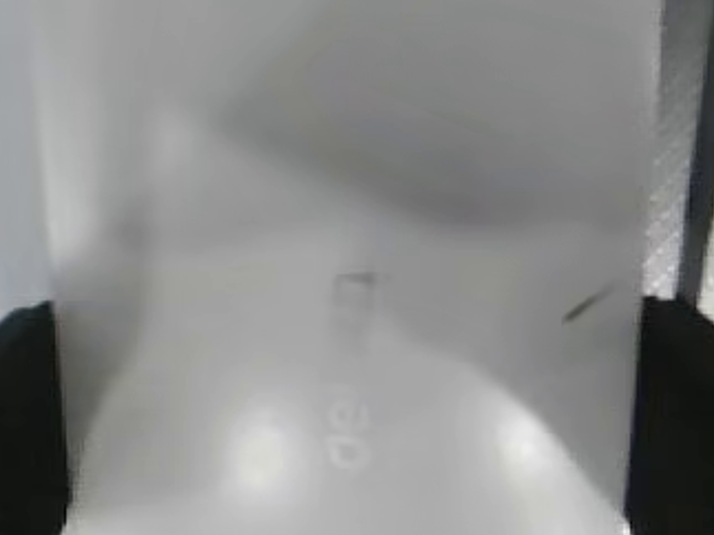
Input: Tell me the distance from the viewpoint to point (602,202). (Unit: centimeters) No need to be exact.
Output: around 10 cm
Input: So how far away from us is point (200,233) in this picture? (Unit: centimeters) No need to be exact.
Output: around 10 cm
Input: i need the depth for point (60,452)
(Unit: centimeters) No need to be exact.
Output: around 11 cm
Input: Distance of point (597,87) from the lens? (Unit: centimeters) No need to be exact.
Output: around 10 cm
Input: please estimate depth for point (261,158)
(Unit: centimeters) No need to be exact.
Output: around 10 cm
